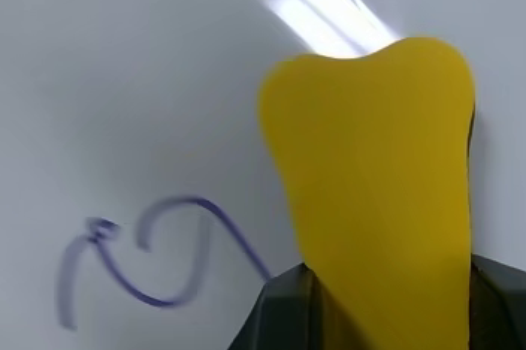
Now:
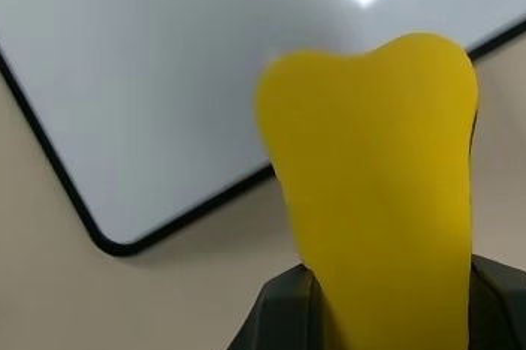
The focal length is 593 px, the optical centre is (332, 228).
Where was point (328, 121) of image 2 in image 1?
moved
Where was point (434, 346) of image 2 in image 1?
moved
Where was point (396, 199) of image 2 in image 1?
moved
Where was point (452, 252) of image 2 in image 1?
moved
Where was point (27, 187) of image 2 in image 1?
out of view
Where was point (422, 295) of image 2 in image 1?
moved
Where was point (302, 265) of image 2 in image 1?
on the gripper
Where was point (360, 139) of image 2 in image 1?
moved
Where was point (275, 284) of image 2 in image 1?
on the gripper
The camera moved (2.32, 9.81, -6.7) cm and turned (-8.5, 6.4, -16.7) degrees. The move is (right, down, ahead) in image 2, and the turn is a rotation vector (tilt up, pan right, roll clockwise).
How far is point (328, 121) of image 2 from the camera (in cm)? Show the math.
Same point in image 1: it moved, so can't triangulate
Depth ≈ 8.8 cm
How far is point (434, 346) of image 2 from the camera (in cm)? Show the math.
Same point in image 1: it moved, so can't triangulate
Depth ≈ 8.9 cm
